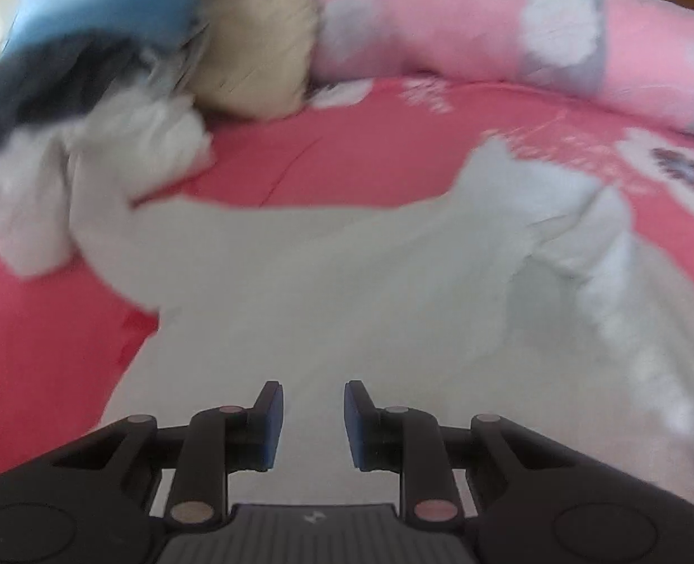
Tell me whether the spot at <444, 466> is closer to the camera than the spot at <589, 235>. Answer: Yes.
If you stretched a string from the spot at <444, 466> straight to the spot at <589, 235>, how long would it be, in centimetres? Round it. Write numbers in words. Answer: Thirty centimetres.
Need the camera-distance difference: the spot at <498, 191> minus the spot at <565, 413>. (in centimetres) Round it. Write numbers in words. Answer: Thirteen centimetres.
